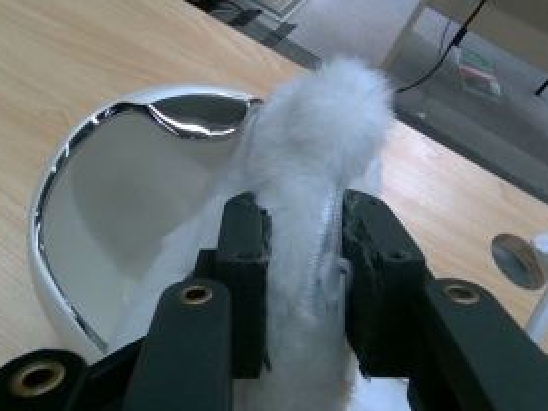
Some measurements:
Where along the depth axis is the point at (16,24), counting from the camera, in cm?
That's 33.4 cm.
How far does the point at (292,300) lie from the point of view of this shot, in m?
Its depth is about 0.087 m.
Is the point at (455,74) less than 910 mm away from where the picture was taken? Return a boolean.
false
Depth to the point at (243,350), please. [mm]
The camera is 80 mm from the point at (243,350).
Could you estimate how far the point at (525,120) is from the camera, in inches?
Roughly 69.7 in from the viewpoint.
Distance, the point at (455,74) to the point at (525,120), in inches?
~13.2 in
